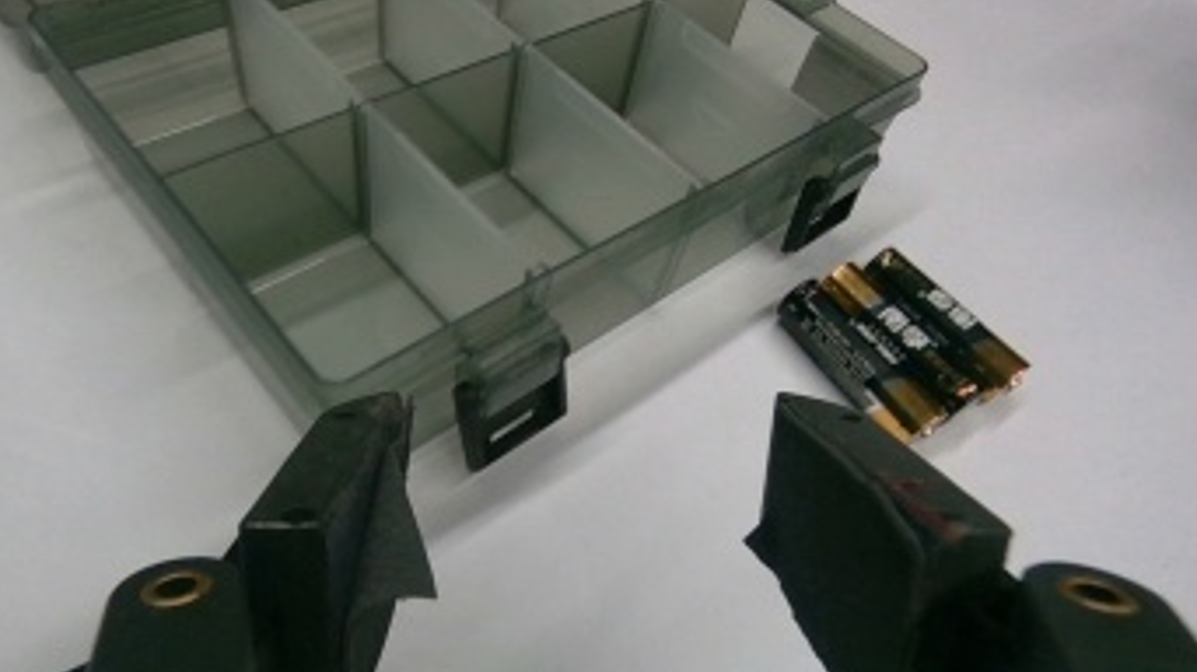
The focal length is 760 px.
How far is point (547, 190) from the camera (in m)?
0.21
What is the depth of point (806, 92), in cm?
24.1
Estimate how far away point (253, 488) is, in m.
0.16
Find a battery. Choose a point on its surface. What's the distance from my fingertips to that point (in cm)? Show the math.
Where the fingertips would meet: pixel (580, 467), depth ~ 11.4 cm
Battery: pixel (995, 365), depth ~ 19.5 cm
Ahead = object depth - fingertip depth = 19.5 - 11.4 = 8.1 cm
Right of the fingertips ~ 11.4 cm
Down from the fingertips ~ -2.1 cm
Distance = sqrt(ahead**2 + right**2 + down**2) = sqrt(8.1**2 + 11.4**2 + (-2.1)**2) = 14.1 cm
